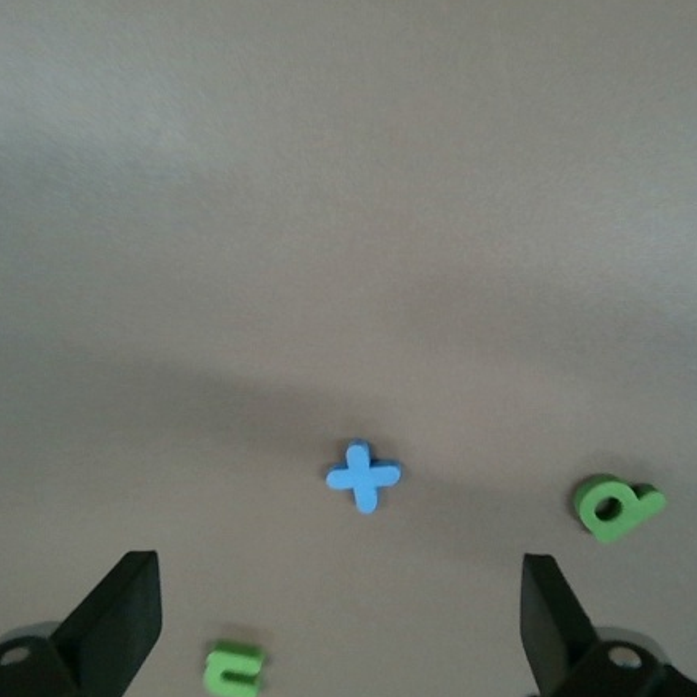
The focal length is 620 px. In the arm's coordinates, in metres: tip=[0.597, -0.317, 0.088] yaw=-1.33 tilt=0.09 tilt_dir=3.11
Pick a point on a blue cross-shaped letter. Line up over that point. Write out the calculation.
Blue cross-shaped letter: pixel (361, 476)
Spot straight below the gripper: (359, 469)
Offset right in the picture ≈ 0.001 m
Offset up in the picture ≈ -0.003 m
Picture right, in the arm's axes = (cos(yaw), sin(yaw)) = (cos(-1.33), sin(-1.33)) = (0.238, -0.971)
Picture up, in the arm's axes = (-sin(yaw), cos(yaw)) = (0.971, 0.238)
Move = offset right × picture right + offset up × picture up = 0.001 × (0.238, -0.971) + (-0.003) × (0.971, 0.238) = (-0.003, -0.002) m
Target = tip + move = (0.597, -0.317) + (-0.003, -0.002) = (0.594, -0.319) m
Distance to move = √((-0.003)² + (-0.002)²) = 0.004 m
Lined up to begin with (within 0.02 m)? 0.004 < 0.02, so yes
